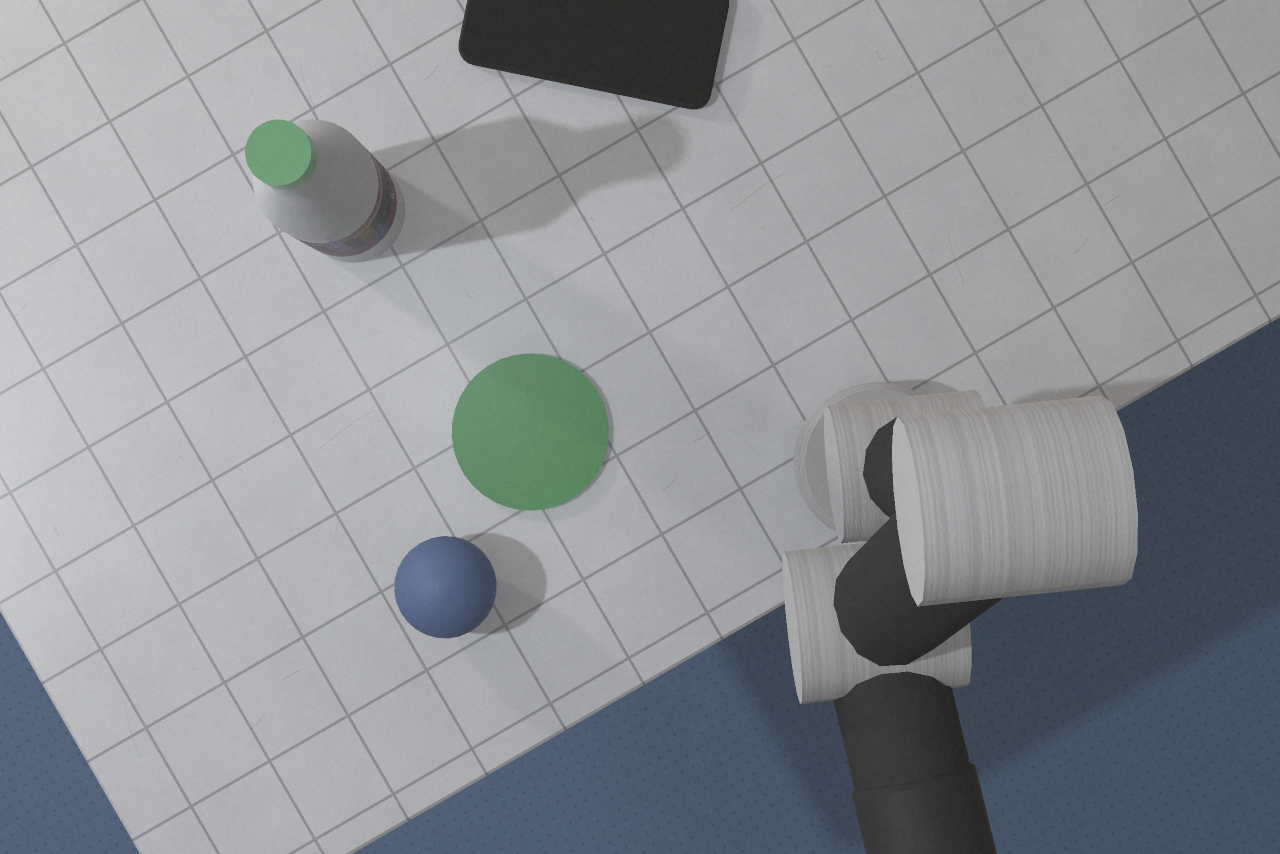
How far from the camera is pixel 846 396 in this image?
42.57 inches

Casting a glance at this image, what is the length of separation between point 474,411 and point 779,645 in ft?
2.945

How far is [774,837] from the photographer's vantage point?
6.391ft

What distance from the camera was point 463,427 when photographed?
3.649 feet

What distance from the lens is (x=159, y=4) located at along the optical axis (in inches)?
43.97

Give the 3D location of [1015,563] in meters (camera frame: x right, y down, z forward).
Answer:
(0.130, 0.047, 0.676)

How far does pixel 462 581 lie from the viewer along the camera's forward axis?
1.062 meters

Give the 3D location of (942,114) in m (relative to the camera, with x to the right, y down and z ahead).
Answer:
(0.173, -0.179, 1.117)

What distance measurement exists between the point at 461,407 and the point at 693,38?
247 mm

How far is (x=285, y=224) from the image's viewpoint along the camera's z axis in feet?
3.179

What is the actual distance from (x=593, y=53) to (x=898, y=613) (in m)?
0.456

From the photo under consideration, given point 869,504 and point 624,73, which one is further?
point 624,73

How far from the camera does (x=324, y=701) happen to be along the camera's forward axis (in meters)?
1.116

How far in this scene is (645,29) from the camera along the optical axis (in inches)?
43.64

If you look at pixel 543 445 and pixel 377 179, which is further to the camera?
pixel 543 445

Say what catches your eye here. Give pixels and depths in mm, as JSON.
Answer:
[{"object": "ball", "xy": [445, 587], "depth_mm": 1059}]

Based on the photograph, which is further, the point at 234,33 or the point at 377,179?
the point at 234,33

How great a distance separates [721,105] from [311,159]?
30.7 cm
